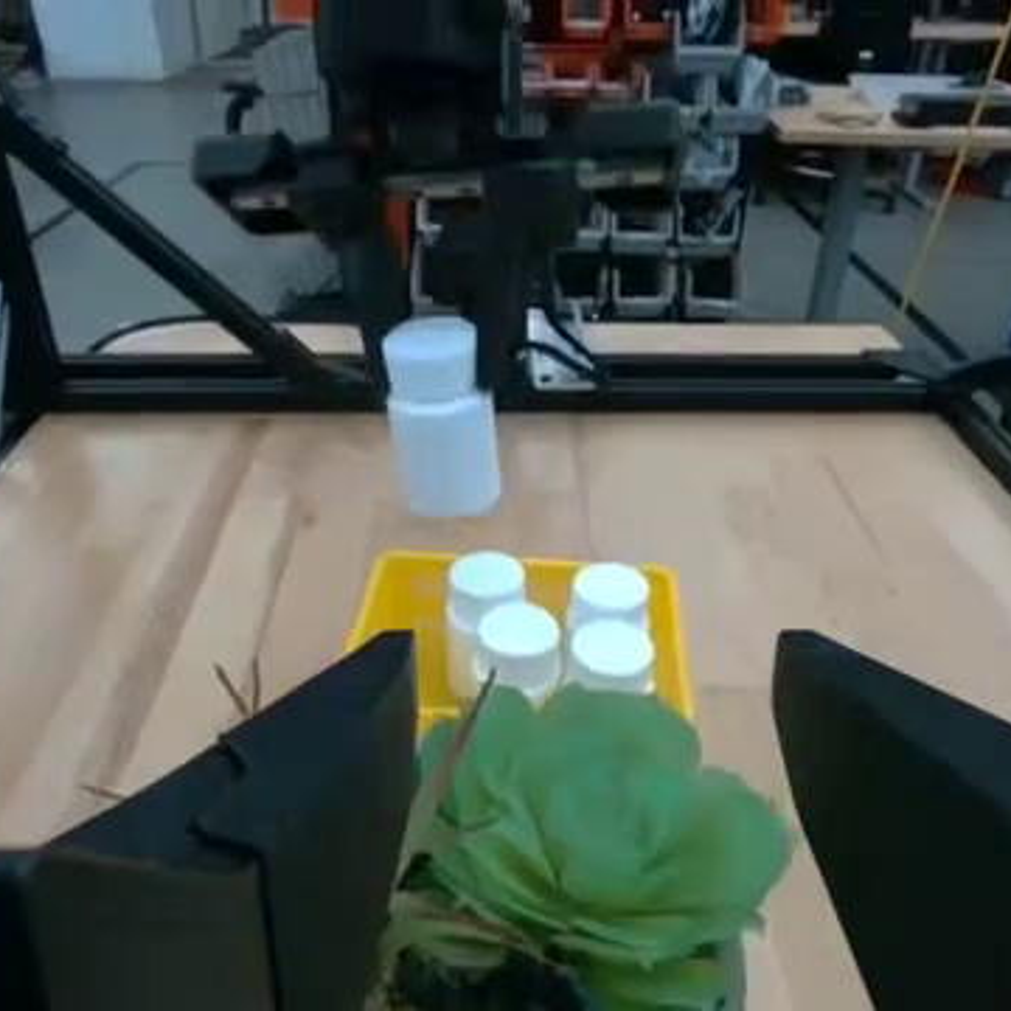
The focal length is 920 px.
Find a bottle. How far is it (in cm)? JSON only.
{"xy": [439, 411], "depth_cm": 33.1}
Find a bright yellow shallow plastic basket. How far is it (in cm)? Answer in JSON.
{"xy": [408, 585], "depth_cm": 47.2}
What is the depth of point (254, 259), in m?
3.248
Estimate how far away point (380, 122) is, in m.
0.333
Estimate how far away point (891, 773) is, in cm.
7.9
